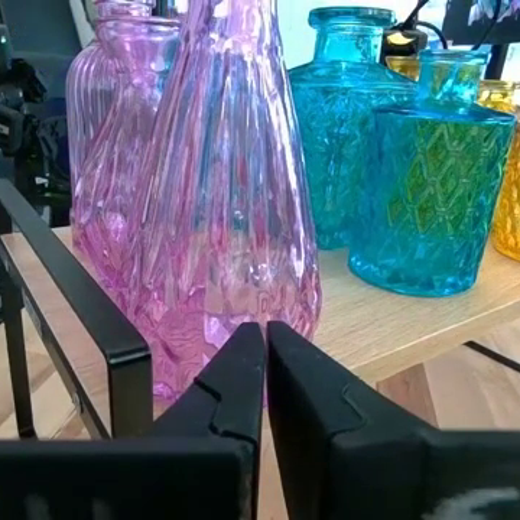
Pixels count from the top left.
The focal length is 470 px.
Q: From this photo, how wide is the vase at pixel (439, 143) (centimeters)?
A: 5.5
